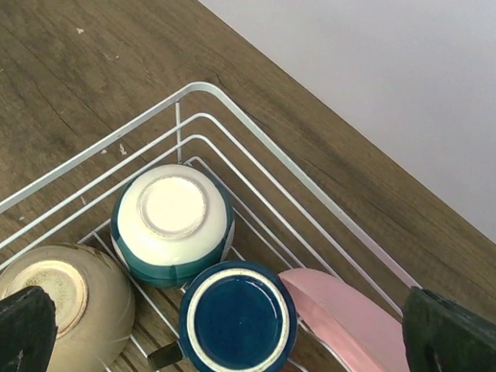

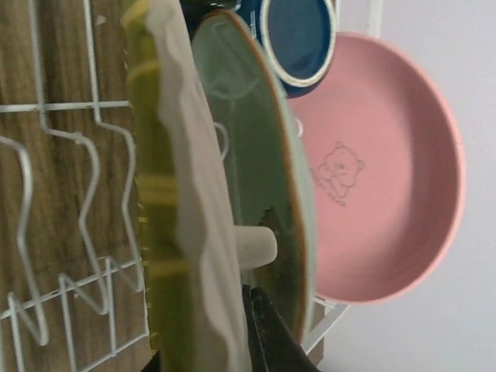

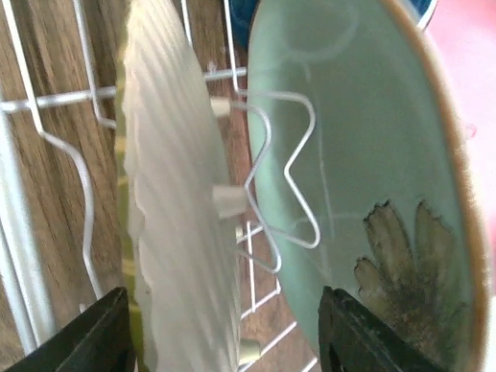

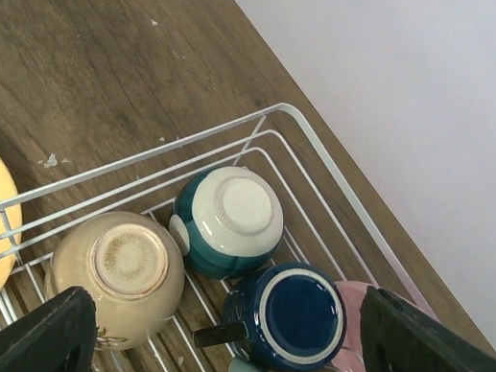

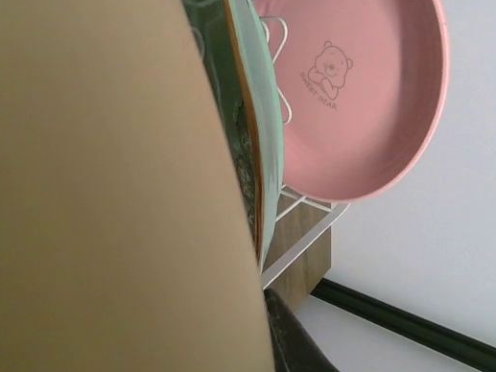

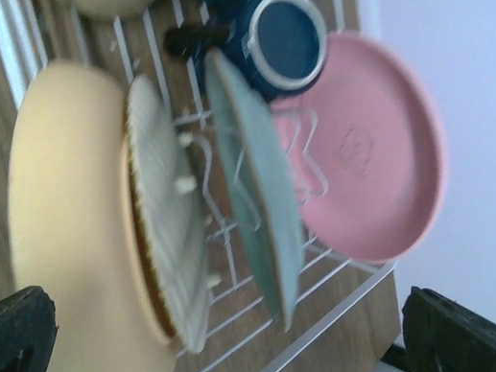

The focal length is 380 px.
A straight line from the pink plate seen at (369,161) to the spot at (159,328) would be 23.6 cm long.
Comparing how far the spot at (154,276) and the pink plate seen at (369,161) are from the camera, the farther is the pink plate seen at (369,161).
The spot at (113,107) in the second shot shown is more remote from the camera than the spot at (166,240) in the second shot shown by 18.7 cm.
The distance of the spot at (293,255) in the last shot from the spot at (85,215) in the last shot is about 11.1 cm.
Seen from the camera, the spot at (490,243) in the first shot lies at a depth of 46.2 cm.
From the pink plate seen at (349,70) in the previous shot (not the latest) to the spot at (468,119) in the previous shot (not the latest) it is 27.3 cm.
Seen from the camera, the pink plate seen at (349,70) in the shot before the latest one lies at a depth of 27.4 cm.
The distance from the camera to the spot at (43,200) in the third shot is 17.4 cm.
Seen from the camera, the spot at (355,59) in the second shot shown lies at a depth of 25.7 cm.
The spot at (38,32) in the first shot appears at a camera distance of 44.3 cm.
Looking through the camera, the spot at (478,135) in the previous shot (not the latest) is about 46.9 cm away.
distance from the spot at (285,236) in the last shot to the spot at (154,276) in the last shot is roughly 7.0 cm
